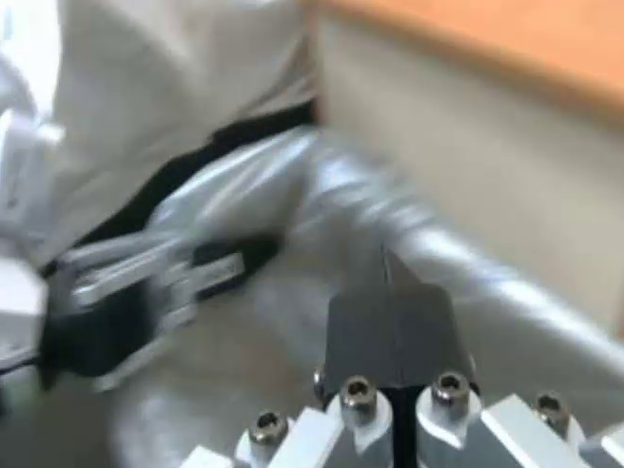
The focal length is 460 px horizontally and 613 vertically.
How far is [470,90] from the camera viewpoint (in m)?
0.361

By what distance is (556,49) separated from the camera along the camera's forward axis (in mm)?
305

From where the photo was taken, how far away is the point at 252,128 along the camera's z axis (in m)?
0.619

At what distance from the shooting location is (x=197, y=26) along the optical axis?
436 mm

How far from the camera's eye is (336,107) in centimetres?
52.9

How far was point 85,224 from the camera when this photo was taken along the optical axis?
48.6cm

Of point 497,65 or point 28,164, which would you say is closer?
point 28,164

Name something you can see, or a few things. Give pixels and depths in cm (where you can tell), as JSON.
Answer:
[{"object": "desk", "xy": [575, 11], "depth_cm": 33.5}, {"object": "garbage bag", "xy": [500, 306]}]

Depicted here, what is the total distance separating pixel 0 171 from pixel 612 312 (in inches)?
15.26

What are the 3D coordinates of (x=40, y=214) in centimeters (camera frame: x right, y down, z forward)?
(-11.6, -0.6, 20.6)

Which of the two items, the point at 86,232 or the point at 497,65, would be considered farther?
the point at 86,232

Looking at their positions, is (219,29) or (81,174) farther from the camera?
(219,29)

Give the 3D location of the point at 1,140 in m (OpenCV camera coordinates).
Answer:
(-0.124, -0.028, 0.194)

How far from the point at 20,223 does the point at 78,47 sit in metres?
0.240

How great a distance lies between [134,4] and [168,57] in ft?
0.147

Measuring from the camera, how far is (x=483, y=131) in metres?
0.367

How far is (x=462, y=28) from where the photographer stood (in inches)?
13.81

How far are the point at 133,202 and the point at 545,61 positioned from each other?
416 millimetres
